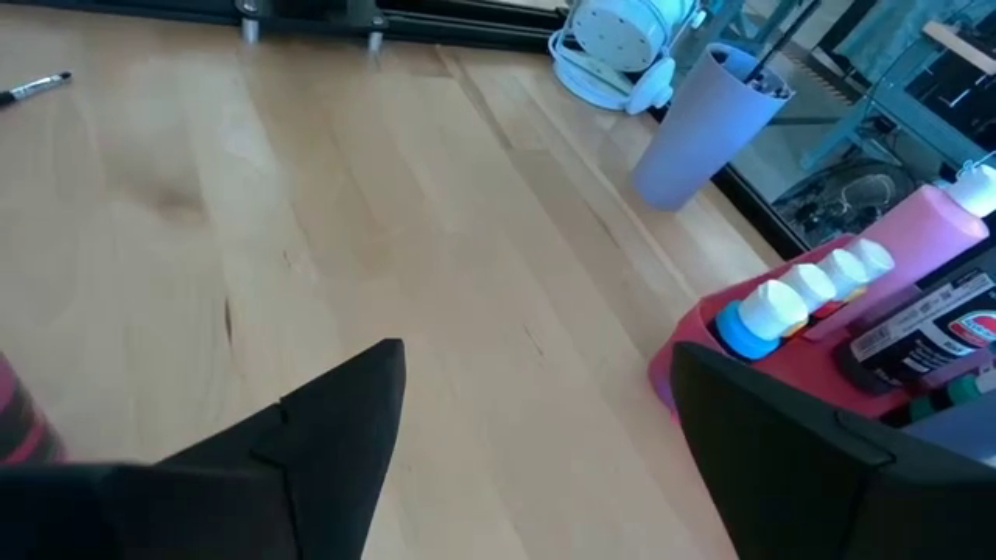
<question>To crop the bottle at (x=931, y=226) out of the photo while keeping the white cap at (x=772, y=311), which edge should you trim from: top or bottom?</question>
<answer>Top</answer>
<question>Imagine showing someone this image flipped left-to-right; which object would they see farther right, the bottle at (x=931, y=226) or the white cap at (x=772, y=311)?</question>
<answer>The white cap</answer>
<question>Suppose the bottle at (x=931, y=226) is to be moved into the white cap at (x=772, y=311)'s column of the photo. Is the needed shift toward the left?</question>
<answer>Yes</answer>
